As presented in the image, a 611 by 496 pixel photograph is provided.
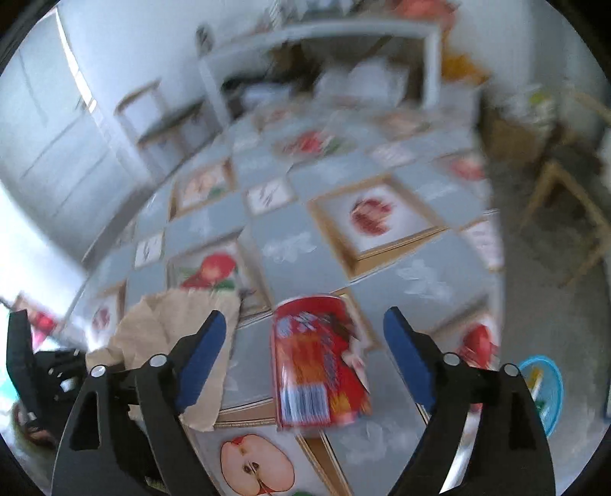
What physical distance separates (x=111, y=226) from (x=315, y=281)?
186.9cm

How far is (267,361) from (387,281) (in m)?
0.135

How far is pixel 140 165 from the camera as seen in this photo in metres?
1.349

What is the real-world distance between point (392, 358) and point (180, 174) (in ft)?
1.619

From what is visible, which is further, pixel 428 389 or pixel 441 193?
pixel 441 193

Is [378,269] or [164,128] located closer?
[378,269]

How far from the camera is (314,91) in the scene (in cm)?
107.9

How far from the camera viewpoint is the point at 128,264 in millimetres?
302

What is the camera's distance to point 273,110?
560mm

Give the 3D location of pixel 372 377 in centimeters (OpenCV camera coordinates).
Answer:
(5.7, 10.2, 16.5)

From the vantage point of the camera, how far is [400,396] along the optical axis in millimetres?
149

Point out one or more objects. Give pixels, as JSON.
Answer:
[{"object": "red can", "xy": [319, 363]}]

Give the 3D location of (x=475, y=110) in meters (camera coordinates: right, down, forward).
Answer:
(1.137, -0.928, 1.016)

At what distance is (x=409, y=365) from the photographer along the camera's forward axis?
0.264 feet

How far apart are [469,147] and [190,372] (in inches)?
19.91

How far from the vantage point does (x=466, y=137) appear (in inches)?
13.87

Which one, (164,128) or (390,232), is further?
(164,128)

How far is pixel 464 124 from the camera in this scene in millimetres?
393
